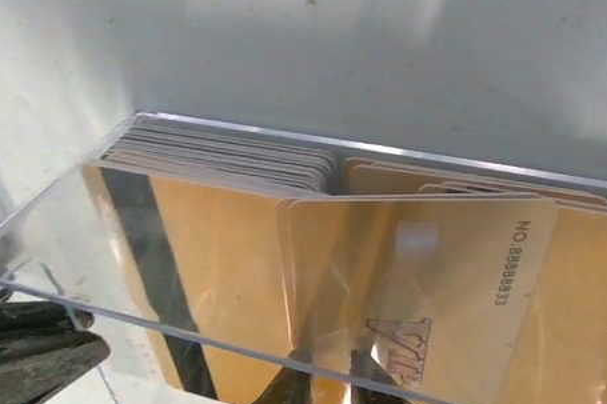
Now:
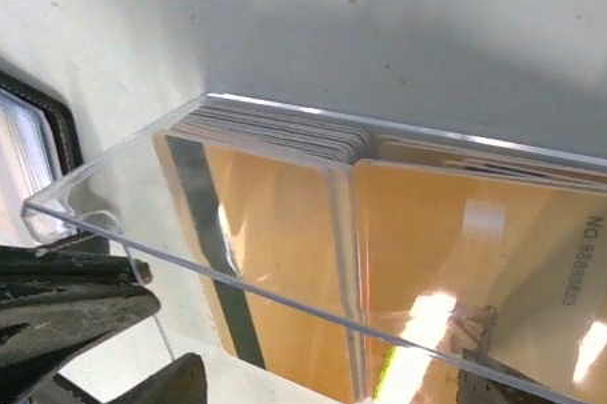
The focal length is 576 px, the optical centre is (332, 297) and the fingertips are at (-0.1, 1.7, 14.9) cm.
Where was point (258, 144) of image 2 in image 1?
[210, 173]
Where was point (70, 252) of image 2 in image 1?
out of view
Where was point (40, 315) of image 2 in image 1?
out of view
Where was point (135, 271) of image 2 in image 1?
[72, 316]
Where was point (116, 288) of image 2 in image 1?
[63, 338]
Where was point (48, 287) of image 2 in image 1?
out of view
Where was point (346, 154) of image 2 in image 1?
[317, 181]
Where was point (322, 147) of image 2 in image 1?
[287, 174]
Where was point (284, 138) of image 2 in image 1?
[240, 164]
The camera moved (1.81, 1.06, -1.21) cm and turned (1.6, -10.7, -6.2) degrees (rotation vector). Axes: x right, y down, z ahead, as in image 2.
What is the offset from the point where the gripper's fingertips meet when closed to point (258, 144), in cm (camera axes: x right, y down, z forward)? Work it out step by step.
Same point in image 1: (210, 173)
Lens distortion: small
With the camera's turn undone = (210, 173) rotated by (-1.6, 10.7, 6.2) degrees = (332, 186)
Parallax in x = 332 − 258 = 74 px
Pixels from centre = 332 − 332 = 0 px
Depth = (focal length × move right − pixels from centre × move ahead) / parallax = (576 × 1.81 − 0 × (-1.21)) / 74 = (1042.56 − 0) / 74 = 1042.56 / 74 = 14.1 cm
Right of the camera = (x − centre x) × depth / focal length = (258 − 332) × 14.1 / 576 = -1.8 cm
Down from the camera = (y − centre y) × depth / focal length = (144 − 297) × 14.1 / 576 = -3.7 cm
From the fingertips = (right, down, depth) − fingertips = (-1.8, -3.7, 14.1) − (-0.1, 1.7, 14.9) = (-1.7, -5.4, -0.8) cm
Between the fingers? no
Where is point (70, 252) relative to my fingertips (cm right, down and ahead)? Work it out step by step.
Same point in image 1: out of view, so can't triangulate
Depth by eye ≈ 15.2 cm
Right of the camera = (x − centre x) × depth / focal length = (70 − 332) × 15.2 / 576 = -6.9 cm
Down from the camera = (y − centre y) × depth / focal length = (252 − 297) × 15.2 / 576 = -1.2 cm
From the fingertips = (right, down, depth) − fingertips = (-6.9, -1.2, 15.2) − (-0.1, 1.7, 14.9) = (-6.8, -2.9, 0.3) cm
Between the fingers? no
